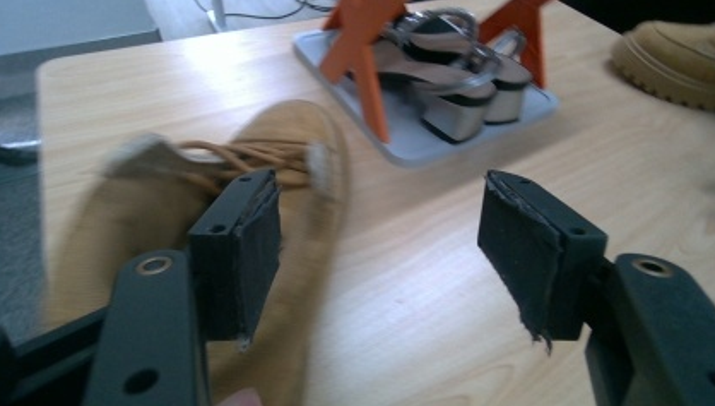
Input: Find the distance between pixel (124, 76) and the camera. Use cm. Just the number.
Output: 41.1
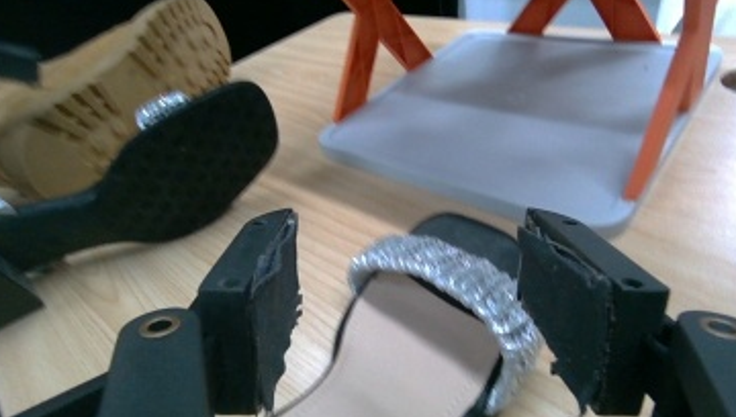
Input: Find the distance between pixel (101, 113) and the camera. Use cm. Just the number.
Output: 37.2
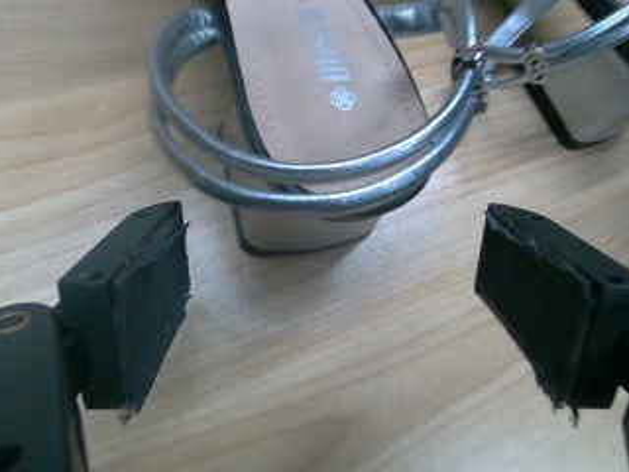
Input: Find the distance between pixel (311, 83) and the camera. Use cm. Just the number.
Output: 11.3
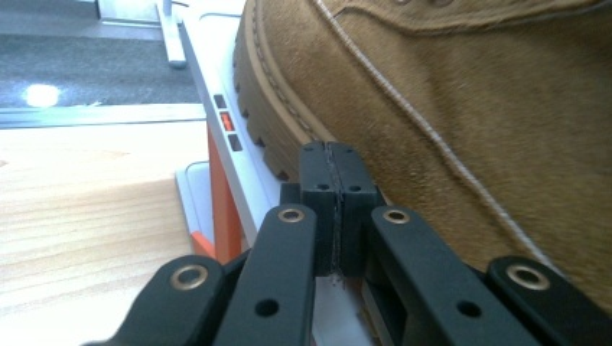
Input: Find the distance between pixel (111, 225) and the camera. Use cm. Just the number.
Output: 26.6
